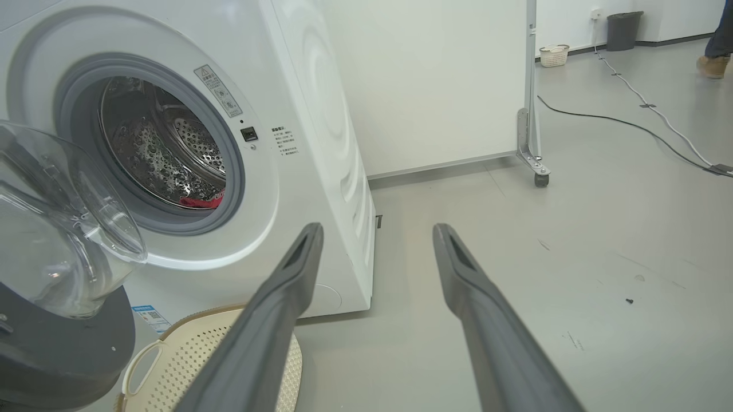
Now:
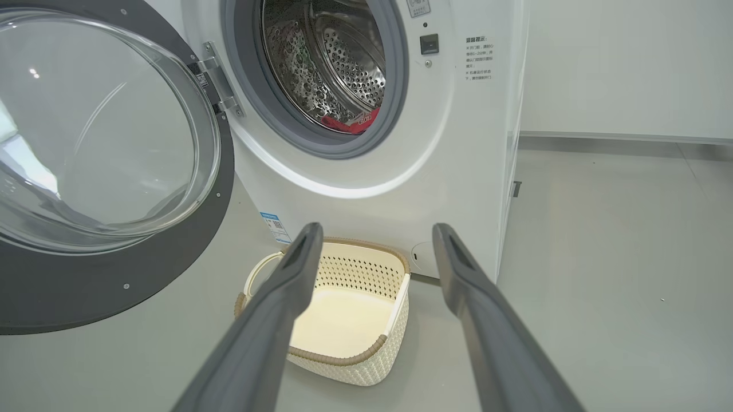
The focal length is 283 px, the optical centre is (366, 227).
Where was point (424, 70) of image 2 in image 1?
[251, 152]
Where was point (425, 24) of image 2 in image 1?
[241, 121]
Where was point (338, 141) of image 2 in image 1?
[199, 217]
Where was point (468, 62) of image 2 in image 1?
[278, 143]
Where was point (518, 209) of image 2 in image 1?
[384, 237]
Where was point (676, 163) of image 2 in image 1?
[484, 178]
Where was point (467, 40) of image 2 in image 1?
[272, 130]
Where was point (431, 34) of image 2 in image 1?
[248, 127]
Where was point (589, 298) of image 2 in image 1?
[441, 293]
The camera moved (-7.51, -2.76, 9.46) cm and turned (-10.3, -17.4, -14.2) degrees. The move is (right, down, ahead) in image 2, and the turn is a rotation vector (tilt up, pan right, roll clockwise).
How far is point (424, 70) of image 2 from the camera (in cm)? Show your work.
Same point in image 1: (251, 152)
Lens distortion: small
Without the rotation = (251, 152) rotated by (10.3, 17.4, 14.2) degrees = (365, 85)
Parallax in x = 365 - 424 = -59 px
Pixels from centre = 365 - 366 = -1 px
Depth = (focal length * move right - pixels from centre * move ahead) / parallax = (283 * (-7.51) - (-1) * 9.46) / (-59) = (-2125.33 - (-9.46)) / (-59) = -2115.87 / (-59) = 35.9 cm
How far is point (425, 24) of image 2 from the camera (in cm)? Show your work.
Same point in image 1: (241, 121)
Lens distortion: small
Without the rotation = (241, 121) rotated by (10.3, 17.4, 14.2) degrees = (363, 50)
Parallax in x = 363 - 425 = -62 px
Pixels from centre = 363 - 366 = -3 px
Depth = (focal length * move right - pixels from centre * move ahead) / parallax = (283 * (-7.51) - (-3) * 9.46) / (-62) = (-2125.33 - (-28.38)) / (-62) = -2096.95 / (-62) = 33.8 cm
